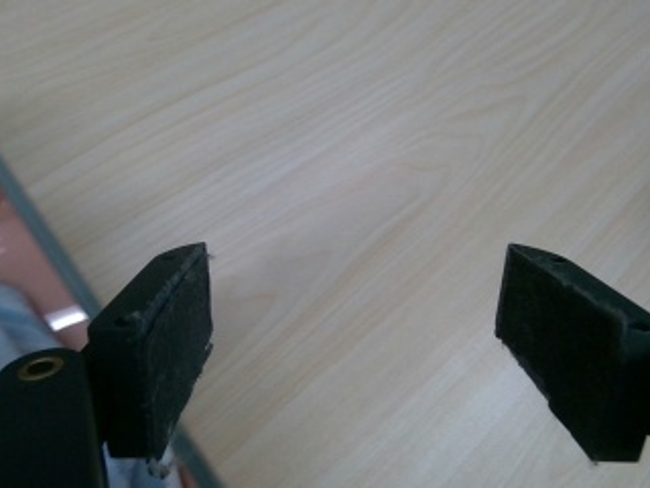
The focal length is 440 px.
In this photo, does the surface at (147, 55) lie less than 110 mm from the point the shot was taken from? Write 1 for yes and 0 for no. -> 0
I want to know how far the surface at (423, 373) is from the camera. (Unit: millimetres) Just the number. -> 241
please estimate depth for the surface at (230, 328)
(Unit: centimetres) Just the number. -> 23
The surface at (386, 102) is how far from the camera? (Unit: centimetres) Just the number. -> 30
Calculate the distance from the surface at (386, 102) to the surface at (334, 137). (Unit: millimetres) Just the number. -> 49
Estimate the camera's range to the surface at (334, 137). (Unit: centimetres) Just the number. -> 28
